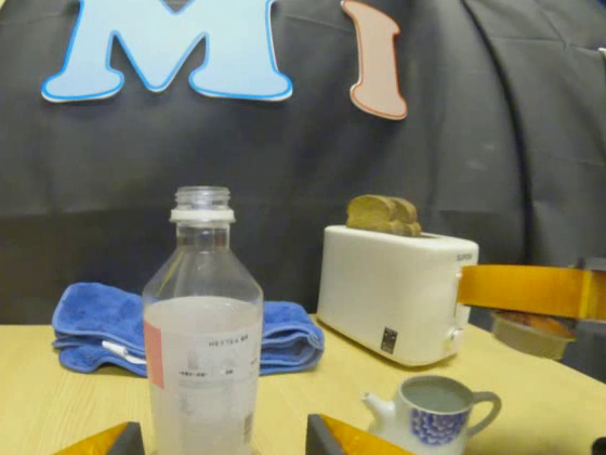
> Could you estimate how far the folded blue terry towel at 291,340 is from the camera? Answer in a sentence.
From the look of it, the folded blue terry towel at 291,340 is 392 millimeters from the camera.
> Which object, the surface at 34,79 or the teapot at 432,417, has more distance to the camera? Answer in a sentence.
Of the surface at 34,79 and the teapot at 432,417, the one sitting further away is the surface at 34,79.
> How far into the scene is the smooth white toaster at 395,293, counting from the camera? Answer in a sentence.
In this image, the depth of the smooth white toaster at 395,293 is roughly 424 millimeters.
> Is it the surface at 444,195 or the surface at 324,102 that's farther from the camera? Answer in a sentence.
From the camera's viewpoint, the farther of the surface at 444,195 and the surface at 324,102 is the surface at 444,195.
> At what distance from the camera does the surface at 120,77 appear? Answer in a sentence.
The depth of the surface at 120,77 is 416 millimeters.
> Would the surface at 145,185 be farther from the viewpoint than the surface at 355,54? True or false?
false
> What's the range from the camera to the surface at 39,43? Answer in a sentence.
From the look of it, the surface at 39,43 is 353 millimeters from the camera.
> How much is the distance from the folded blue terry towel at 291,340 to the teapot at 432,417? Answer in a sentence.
The vector from the folded blue terry towel at 291,340 to the teapot at 432,417 has a length of 227 millimeters.
